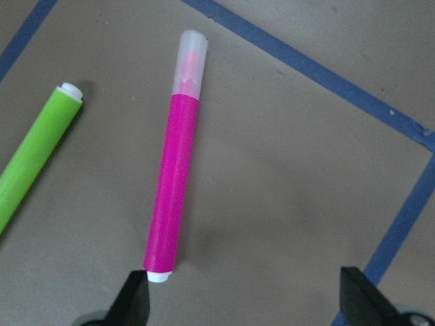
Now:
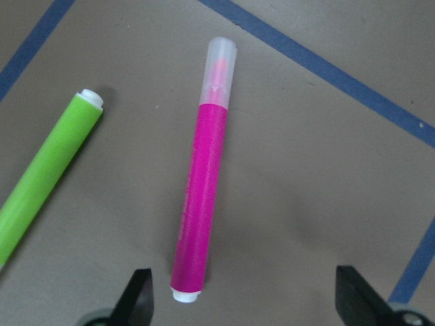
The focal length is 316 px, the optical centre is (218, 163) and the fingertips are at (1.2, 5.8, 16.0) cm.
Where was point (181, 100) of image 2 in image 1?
[156, 91]
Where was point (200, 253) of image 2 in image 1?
[170, 235]
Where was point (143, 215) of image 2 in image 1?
[121, 201]
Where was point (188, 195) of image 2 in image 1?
[159, 182]
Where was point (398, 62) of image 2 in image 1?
[369, 50]
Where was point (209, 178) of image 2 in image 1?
[179, 167]
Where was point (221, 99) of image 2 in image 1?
[191, 90]
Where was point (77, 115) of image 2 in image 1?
[58, 108]
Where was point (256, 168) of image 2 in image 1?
[227, 156]
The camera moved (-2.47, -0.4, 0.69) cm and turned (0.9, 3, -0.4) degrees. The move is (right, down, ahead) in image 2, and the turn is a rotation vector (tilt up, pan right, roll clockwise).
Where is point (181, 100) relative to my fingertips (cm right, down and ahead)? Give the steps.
Match in image 1: (156, 91)
Lens distortion: small
Without the rotation = (156, 91) rotated by (-0.9, -3, 0.4) degrees = (139, 95)
Parallax in x = 139 - 181 = -42 px
Pixels from centre = 139 - 218 = -79 px
Depth = (focal length * move right - pixels from centre * move ahead) / parallax = (316 * (-2.47) - (-79) * 0.69) / (-42) = (-780.52 - (-54.51)) / (-42) = -726.01 / (-42) = 17.3 cm
Right of the camera = (x - centre x) * depth / focal length = (181 - 218) * 17.3 / 316 = -2.0 cm
Down from the camera = (y - centre y) * depth / focal length = (100 - 163) * 17.3 / 316 = -3.4 cm
From the fingertips = (right, down, depth) - fingertips = (-2.0, -3.4, 17.3) - (1.2, 5.8, 16.0) = (-3.2, -9.2, 1.3) cm
Between the fingers? no
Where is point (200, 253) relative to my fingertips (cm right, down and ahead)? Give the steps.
Match in image 1: (170, 235)
Lens distortion: small
Without the rotation = (170, 235) rotated by (-0.9, -3, 0.4) degrees = (152, 241)
Parallax in x = 152 - 200 = -48 px
Pixels from centre = 152 - 218 = -66 px
Depth = (focal length * move right - pixels from centre * move ahead) / parallax = (316 * (-2.47) - (-66) * 0.69) / (-48) = (-780.52 - (-45.54)) / (-48) = -734.98 / (-48) = 15.3 cm
Right of the camera = (x - centre x) * depth / focal length = (200 - 218) * 15.3 / 316 = -0.9 cm
Down from the camera = (y - centre y) * depth / focal length = (253 - 163) * 15.3 / 316 = 4.4 cm
From the fingertips = (right, down, depth) - fingertips = (-0.9, 4.4, 15.3) - (1.2, 5.8, 16.0) = (-2.1, -1.4, -0.7) cm
Between the fingers? maybe
